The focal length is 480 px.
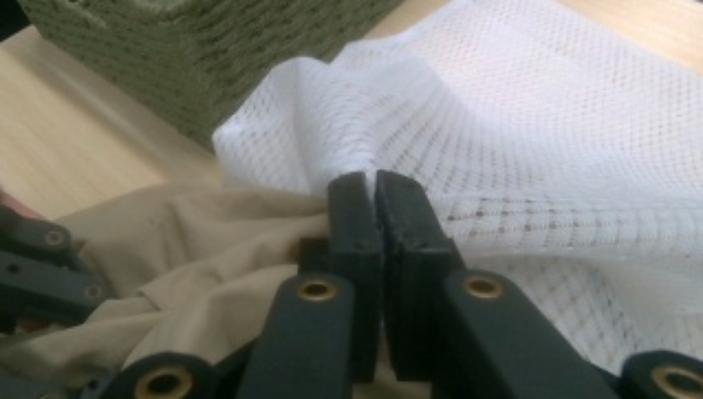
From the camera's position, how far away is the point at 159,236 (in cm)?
18.5

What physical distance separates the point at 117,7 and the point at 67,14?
103 mm

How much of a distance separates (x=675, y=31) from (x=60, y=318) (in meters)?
0.47

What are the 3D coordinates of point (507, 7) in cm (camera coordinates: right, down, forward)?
(13.0, -16.0, 39.9)

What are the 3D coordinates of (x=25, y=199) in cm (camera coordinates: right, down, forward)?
(-22.7, 0.0, 31.9)

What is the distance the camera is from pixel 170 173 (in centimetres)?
32.9

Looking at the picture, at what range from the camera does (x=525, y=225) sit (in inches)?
5.41

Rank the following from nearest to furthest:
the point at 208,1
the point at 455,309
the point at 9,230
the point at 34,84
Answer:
the point at 455,309
the point at 9,230
the point at 208,1
the point at 34,84

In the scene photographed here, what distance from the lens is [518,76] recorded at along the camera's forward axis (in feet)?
1.18

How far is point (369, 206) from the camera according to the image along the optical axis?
93 mm

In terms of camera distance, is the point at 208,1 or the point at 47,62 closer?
the point at 208,1

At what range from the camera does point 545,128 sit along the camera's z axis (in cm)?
32.6

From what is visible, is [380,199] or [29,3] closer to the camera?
[380,199]

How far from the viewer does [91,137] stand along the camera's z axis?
13.65 inches

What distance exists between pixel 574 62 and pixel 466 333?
0.36 metres

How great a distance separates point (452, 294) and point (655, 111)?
0.34 meters

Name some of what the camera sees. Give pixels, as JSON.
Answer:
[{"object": "beige cloth", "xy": [199, 245]}, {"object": "white mesh bag", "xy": [518, 135]}]

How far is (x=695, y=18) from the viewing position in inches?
15.96
